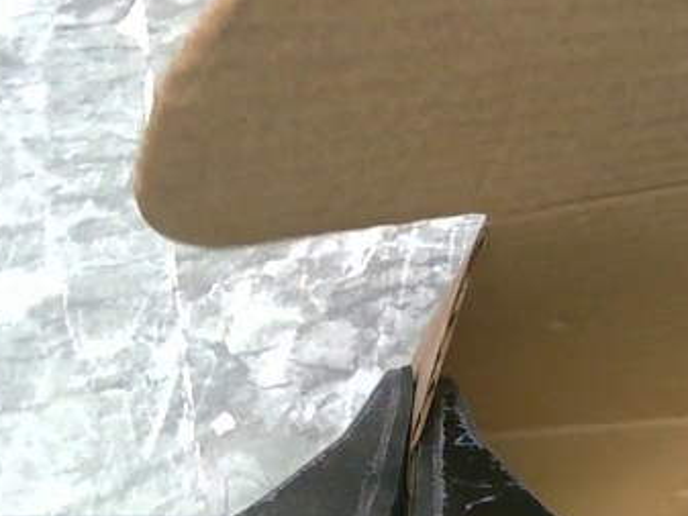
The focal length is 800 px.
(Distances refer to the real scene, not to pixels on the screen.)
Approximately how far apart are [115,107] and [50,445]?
0.123m

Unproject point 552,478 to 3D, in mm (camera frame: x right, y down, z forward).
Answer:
(56, 60, 209)

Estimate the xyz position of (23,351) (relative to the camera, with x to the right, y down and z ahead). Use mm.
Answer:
(-92, 28, 246)

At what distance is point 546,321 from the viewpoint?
5.87 inches

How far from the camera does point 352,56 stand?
0.083 meters

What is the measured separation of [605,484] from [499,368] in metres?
0.076

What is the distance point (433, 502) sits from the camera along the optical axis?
0.085 meters

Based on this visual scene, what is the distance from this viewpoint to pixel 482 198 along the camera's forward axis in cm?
11.1

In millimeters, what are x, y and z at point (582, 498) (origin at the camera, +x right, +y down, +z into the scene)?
(67, 68, 217)

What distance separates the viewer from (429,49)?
0.085 m

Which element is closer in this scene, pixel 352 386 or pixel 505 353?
pixel 505 353

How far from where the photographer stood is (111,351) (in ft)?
0.820

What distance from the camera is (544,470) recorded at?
0.678 ft

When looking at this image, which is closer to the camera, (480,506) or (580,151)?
(480,506)

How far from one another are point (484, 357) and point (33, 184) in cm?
17.9

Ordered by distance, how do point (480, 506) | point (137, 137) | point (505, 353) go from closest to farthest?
point (480, 506), point (505, 353), point (137, 137)

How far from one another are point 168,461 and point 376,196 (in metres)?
0.156

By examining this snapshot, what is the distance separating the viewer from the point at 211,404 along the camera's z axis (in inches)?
9.68

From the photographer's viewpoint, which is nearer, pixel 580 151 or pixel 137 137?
pixel 580 151

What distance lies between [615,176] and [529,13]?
0.126 ft

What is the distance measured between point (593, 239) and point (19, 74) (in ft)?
0.774

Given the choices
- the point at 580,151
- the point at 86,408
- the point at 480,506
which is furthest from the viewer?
the point at 86,408

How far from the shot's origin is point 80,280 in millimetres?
261
